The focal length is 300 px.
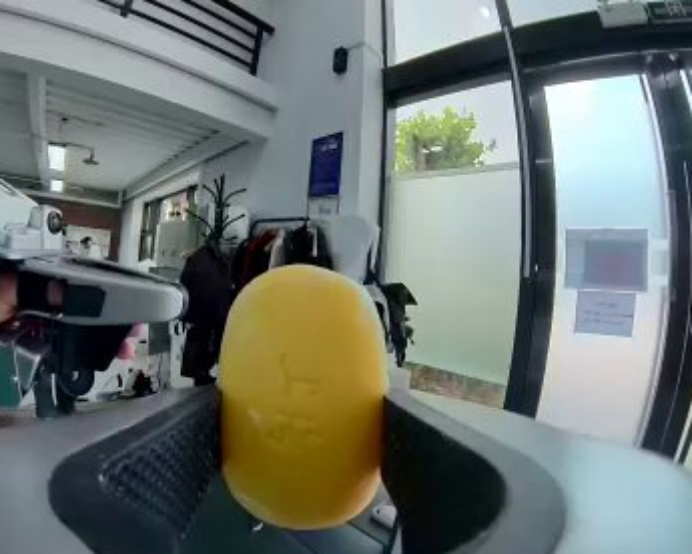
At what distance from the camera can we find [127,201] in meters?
4.90

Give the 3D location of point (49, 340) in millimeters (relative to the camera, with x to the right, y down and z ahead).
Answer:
(-208, 51, 156)

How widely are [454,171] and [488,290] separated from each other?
0.77 m

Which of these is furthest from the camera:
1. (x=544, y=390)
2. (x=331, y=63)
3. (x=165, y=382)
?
(x=165, y=382)

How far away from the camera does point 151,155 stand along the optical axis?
348.4 cm

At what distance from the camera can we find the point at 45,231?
0.15m

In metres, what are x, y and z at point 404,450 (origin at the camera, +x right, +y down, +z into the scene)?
(0.018, 0.051, 0.085)

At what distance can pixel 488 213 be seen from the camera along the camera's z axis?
67.54 inches

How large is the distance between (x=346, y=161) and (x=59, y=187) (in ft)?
18.35

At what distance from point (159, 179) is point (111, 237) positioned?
2.16 meters

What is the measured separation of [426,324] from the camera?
76.66 inches

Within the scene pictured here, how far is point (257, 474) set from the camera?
0.09 m

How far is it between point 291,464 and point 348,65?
243.5 centimetres

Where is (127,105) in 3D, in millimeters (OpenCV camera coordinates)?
(-2057, -1620, 2162)

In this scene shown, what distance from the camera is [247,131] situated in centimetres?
236.1

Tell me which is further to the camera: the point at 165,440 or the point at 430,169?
the point at 430,169

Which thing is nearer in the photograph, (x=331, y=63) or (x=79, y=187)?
(x=331, y=63)

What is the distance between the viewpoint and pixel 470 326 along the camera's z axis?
1772mm

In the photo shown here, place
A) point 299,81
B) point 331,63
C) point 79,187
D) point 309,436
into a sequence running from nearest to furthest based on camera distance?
point 309,436, point 331,63, point 299,81, point 79,187

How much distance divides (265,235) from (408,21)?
207.5 cm

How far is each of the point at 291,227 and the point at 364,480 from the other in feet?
6.36

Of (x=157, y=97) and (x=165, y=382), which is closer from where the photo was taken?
(x=157, y=97)

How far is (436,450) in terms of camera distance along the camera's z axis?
7.2 centimetres
